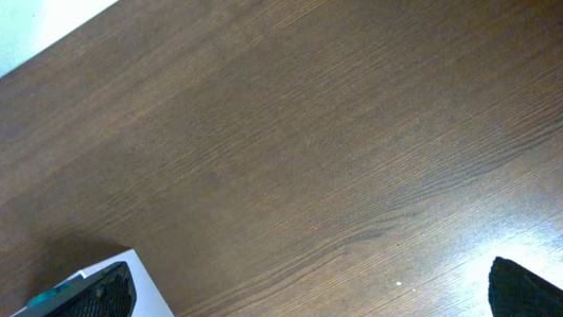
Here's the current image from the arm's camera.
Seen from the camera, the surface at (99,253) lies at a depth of 446 millimeters.
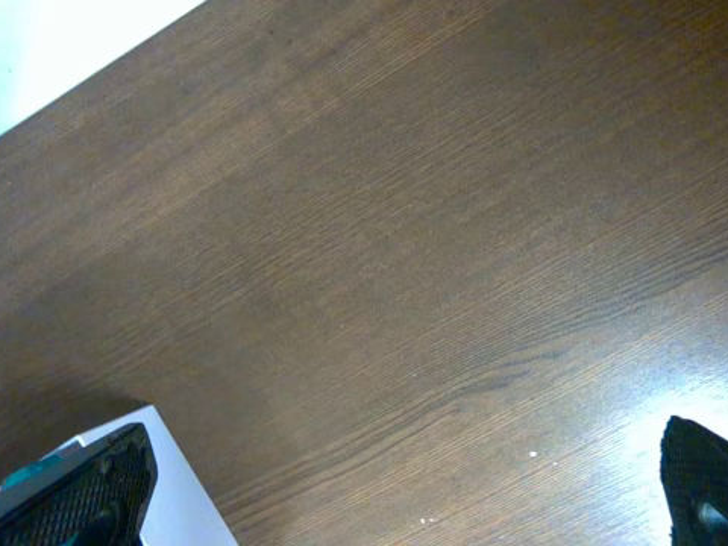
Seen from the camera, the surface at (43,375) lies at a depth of 456 millimeters.
